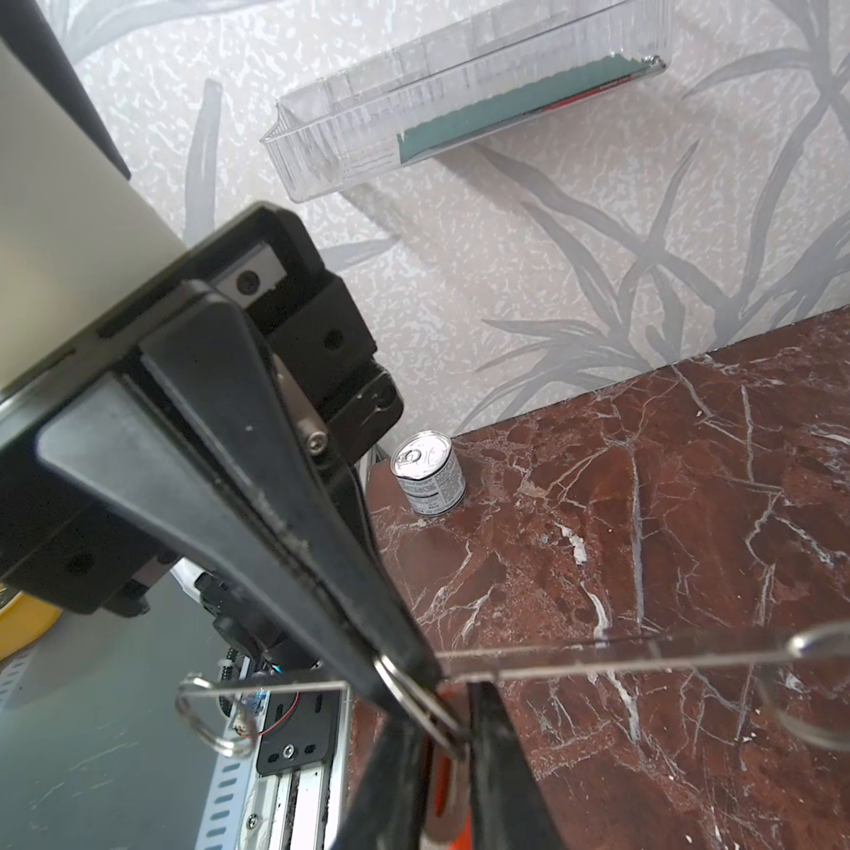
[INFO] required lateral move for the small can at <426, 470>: left
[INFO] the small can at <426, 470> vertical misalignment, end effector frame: down 196 millimetres
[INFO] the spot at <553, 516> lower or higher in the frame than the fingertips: higher
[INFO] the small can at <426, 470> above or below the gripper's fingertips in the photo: above
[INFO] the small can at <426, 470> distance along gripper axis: 401 millimetres
